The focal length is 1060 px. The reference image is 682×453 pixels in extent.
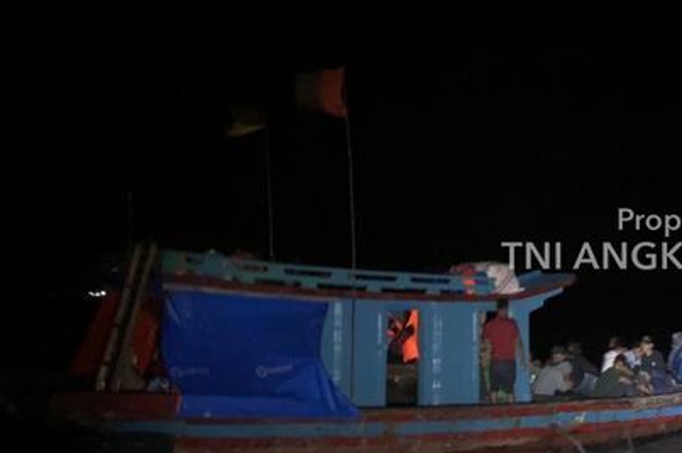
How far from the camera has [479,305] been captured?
41.6ft

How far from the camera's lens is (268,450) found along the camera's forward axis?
10311mm

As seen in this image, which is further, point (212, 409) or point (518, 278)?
point (518, 278)

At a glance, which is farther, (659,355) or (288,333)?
(659,355)

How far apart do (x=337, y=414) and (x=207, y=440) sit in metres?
1.50

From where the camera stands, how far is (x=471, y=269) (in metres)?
13.5

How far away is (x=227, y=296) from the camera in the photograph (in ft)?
35.1

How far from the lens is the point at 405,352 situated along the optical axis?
14.3m

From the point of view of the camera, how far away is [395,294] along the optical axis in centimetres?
1205

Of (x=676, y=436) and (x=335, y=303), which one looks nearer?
(x=335, y=303)

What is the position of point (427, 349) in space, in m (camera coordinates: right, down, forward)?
(1.01, 1.45, 12.39)

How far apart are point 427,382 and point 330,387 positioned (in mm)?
1900

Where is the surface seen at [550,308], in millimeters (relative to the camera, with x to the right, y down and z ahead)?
(9147, 3599, 45899)

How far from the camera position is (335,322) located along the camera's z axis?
465 inches

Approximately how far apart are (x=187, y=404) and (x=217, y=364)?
75 centimetres

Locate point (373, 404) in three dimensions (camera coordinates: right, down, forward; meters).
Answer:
(0.36, 2.03, 11.99)

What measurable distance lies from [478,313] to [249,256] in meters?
2.86

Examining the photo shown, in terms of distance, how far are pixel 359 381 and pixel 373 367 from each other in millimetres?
224

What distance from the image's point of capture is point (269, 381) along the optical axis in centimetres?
1076

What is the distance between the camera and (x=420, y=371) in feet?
40.7

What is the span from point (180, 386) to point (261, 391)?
2.79 feet
